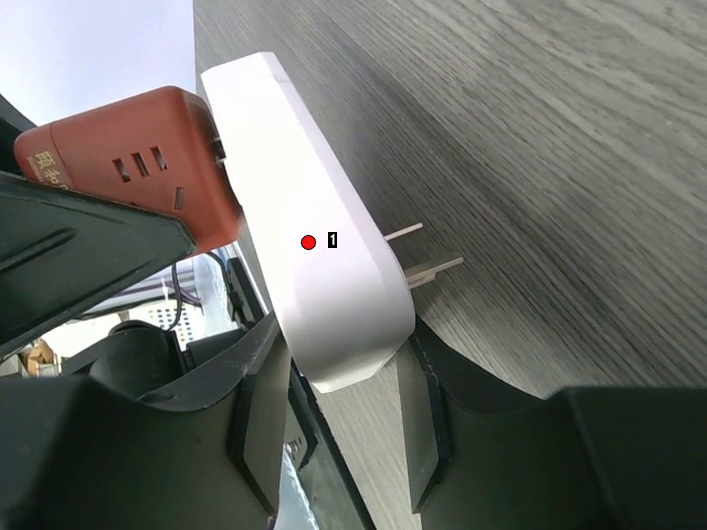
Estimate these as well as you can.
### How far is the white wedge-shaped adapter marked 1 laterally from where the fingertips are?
9 mm to the left

